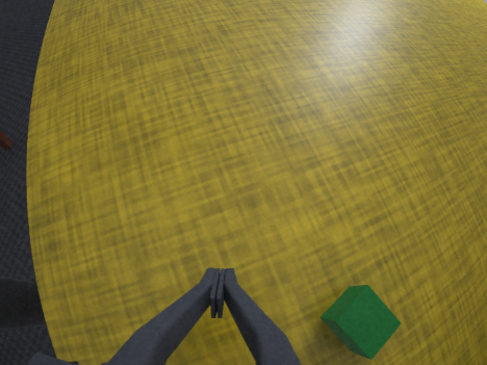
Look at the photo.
After going 4 centimetres forward, am I still short of the spot at pixel <327, 95>?
=> Yes.
Distance-wise, which is closer to the fingertips: the spot at pixel <334, 243> or the spot at pixel <279, 50>?
=> Pretty sure it's the spot at pixel <334, 243>.
What about the block at <361, 320>, within 20 centimetres of the jaw tips?
=> Yes.
Does reaching the spot at pixel <327, 95> mean moving the hand left or right?
=> Going by the photo, right.
